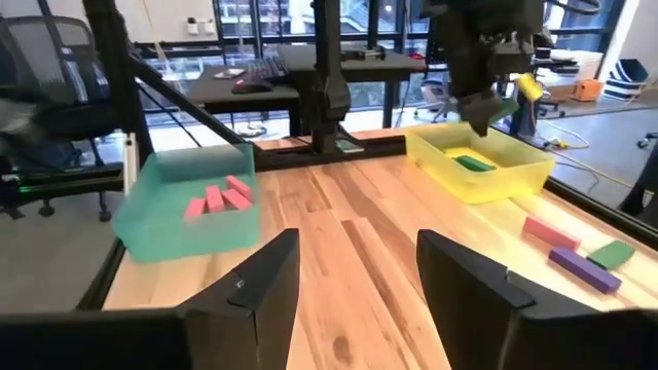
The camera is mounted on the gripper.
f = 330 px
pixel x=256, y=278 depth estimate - 0.2 ft
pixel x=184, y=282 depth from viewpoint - 1.4 ft
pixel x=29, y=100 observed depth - 6.5 ft
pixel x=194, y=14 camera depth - 9.1 ft
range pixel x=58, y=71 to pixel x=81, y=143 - 1.5 ft
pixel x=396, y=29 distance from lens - 11.8 ft
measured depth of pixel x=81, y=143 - 7.4 ft
